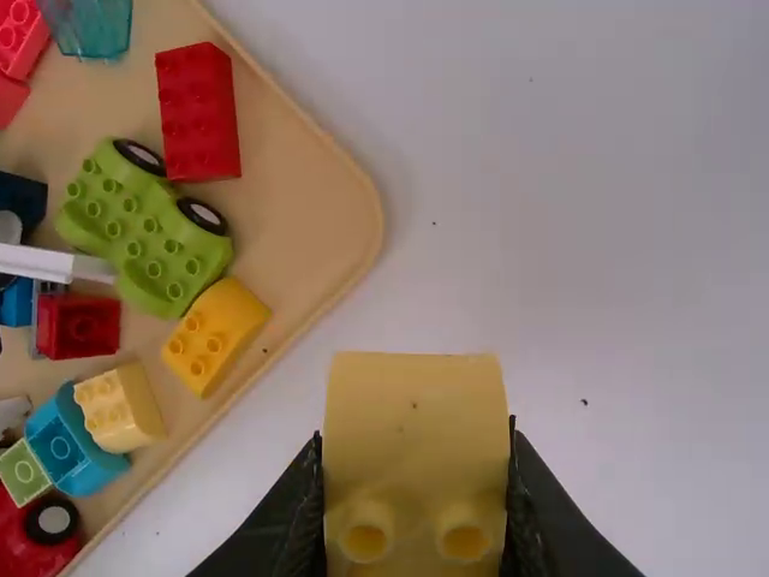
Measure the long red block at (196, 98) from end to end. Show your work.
True size ≈ 6.7 cm
Edges: (191, 46), (205, 181)
Size in the image = √((205 − 191)² + (181 − 46)²) = 136 px
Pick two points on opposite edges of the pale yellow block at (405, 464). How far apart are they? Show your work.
True size ≈ 3.1 cm
Edges: (323, 464), (507, 464)
Size in the image = 507 − 323 = 184 px
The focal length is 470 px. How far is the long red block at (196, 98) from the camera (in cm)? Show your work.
Distance from the camera = focal length × true size / size in the image = 470 × 6.7 / 136 = 23.2 cm
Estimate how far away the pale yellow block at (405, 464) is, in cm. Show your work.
Distance from the camera = focal length × true size / size in the image = 470 × 3.1 / 184 = 7.9 cm
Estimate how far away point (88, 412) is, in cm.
26.1
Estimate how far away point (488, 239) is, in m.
0.23
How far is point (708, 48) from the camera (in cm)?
19.7
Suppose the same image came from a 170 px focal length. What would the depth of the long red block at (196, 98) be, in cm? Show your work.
Distance from the camera = focal length × true size / size in the image = 170 × 6.7 / 136 = 8.4 cm
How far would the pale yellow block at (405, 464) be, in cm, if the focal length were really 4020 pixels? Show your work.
Distance from the camera = focal length × true size / size in the image = 4020 × 3.1 / 184 = 67.7 cm
